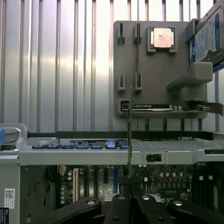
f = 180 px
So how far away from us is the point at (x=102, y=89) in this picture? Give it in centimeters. Roughly 40.8cm.
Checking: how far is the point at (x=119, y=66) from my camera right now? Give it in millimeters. That's 403mm.
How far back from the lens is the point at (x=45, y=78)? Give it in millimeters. The depth is 411mm.
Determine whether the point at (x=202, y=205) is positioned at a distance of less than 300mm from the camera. nope
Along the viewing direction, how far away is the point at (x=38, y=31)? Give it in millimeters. Around 416mm.
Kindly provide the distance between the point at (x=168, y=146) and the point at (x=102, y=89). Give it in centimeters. I get 19.6cm.
